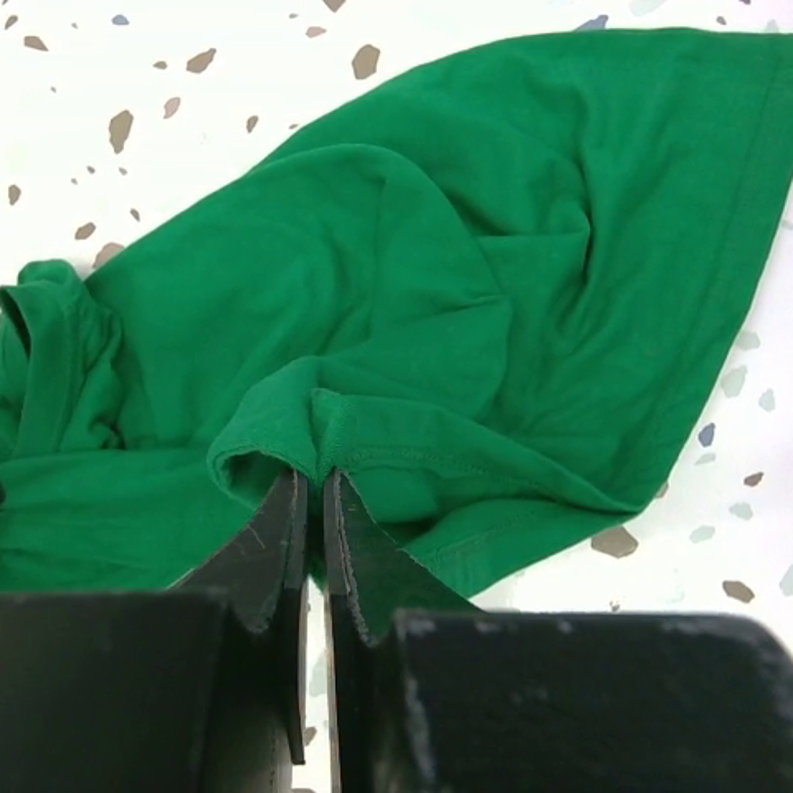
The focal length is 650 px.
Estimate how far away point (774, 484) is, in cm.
29.2
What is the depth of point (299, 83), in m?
0.341
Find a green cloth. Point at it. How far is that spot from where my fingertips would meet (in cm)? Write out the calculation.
Where the fingertips would meet: at (315, 485), depth ≈ 14.9 cm
Green cloth: at (471, 296), depth ≈ 29.7 cm
Forward = object depth - fingertip depth = 29.7 - 14.9 = 14.8 cm
Right of the fingertips ≈ 7.0 cm
Down from the fingertips ≈ -6.8 cm
Distance = √(forward² + right² + down²) = √(14.8² + 7.0² + (-6.8)²) = 17.7 cm
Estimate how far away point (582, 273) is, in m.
0.303
